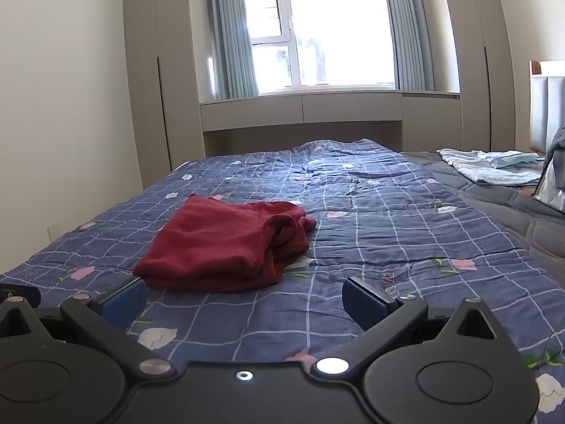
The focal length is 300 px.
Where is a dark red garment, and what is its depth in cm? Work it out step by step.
Position in the image: (215, 246)
Edge pixels: (153, 241), (305, 252)
Size in pixels = sqrt((305 - 153)^2 + (252 - 241)^2) = 152 px
Physical size: about 23.0 cm
Depth = focal length * physical size / size in pixels = 300 * 23.0 / 152 = 45.4 cm
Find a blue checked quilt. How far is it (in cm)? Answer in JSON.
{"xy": [390, 227], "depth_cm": 50.3}
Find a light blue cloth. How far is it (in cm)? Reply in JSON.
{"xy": [478, 174], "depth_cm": 81.7}
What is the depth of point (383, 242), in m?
0.451
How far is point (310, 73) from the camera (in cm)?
235.6
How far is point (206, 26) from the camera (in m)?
2.158
